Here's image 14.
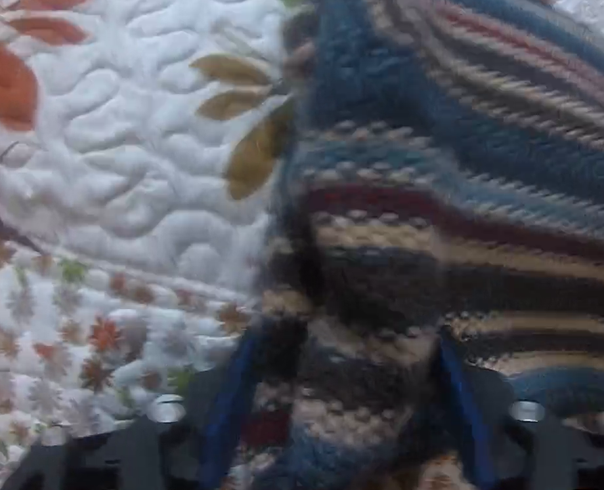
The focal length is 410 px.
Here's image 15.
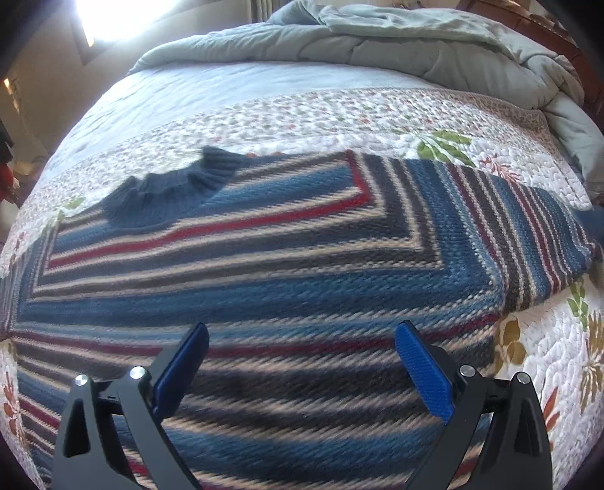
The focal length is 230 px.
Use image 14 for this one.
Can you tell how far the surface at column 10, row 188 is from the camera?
0.127 meters

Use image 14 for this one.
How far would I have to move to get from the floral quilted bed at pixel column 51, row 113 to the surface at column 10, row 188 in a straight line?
0.035 meters

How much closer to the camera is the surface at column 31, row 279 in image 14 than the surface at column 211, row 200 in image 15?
0.074 meters

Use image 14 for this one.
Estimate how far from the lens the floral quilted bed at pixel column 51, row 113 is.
0.138 meters

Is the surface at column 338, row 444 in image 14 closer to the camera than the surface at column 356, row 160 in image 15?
Yes

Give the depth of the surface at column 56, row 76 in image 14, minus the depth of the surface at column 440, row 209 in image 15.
-0.035 meters

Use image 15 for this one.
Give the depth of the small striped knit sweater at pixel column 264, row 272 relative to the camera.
0.157 meters

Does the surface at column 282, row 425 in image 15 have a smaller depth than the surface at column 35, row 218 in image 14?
Yes

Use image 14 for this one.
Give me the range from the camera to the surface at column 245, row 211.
0.161 meters

